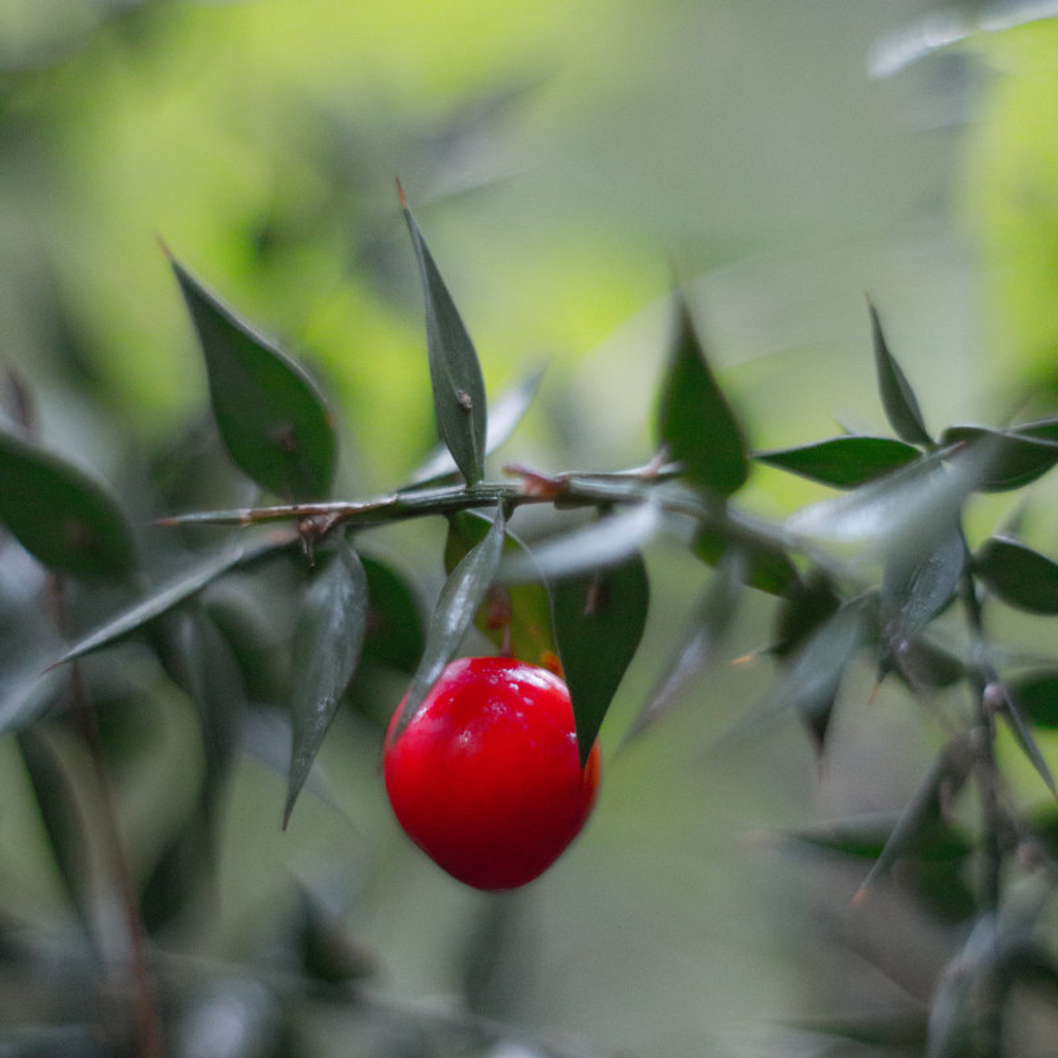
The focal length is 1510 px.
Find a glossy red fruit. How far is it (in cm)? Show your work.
Location: (492, 771)
Opposite edges: (489, 657), (492, 888)
Apparent size = sqrt((492 - 489)^2 + (888 - 657)^2) = 231 px
Real size ≈ 1.2 cm
Distance from the camera = focal length * real size / apparent size = 1510 * 1.2 / 231 = 7.8 cm
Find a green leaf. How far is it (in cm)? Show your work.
Location: (451, 365)
Opposite edges: (401, 196), (475, 482)
Apparent size = sqrt((475 - 401)^2 + (482 - 196)^2) = 295 px
Real size ≈ 1.5 cm
Distance from the camera = focal length * real size / apparent size = 1510 * 1.5 / 295 = 7.7 cm
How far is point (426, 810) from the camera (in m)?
0.080
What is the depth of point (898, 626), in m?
0.071
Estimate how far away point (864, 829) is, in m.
0.103
